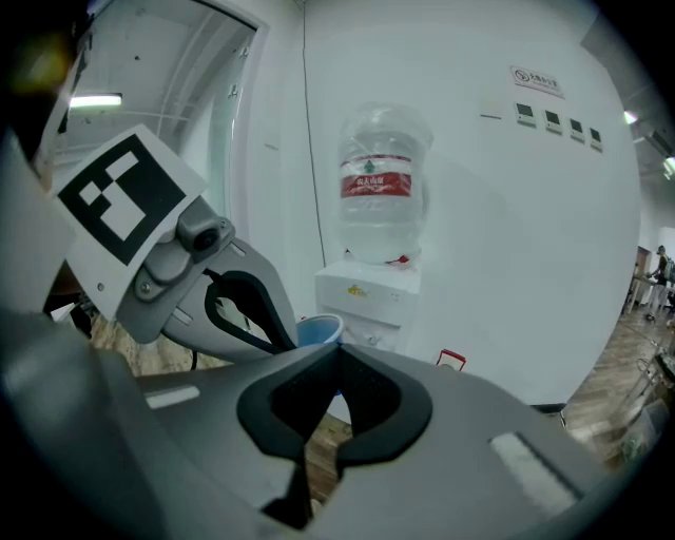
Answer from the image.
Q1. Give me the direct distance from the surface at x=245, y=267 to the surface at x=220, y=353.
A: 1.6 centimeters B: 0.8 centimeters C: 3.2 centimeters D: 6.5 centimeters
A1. D

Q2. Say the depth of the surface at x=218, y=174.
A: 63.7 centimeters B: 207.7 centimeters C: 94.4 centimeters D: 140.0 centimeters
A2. A

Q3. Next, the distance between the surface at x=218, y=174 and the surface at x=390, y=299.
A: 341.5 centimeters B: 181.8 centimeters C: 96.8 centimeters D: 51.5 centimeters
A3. C

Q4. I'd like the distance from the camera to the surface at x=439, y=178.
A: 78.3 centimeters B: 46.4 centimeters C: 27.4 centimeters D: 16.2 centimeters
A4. B

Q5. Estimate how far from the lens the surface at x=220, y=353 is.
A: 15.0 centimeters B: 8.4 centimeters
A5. B

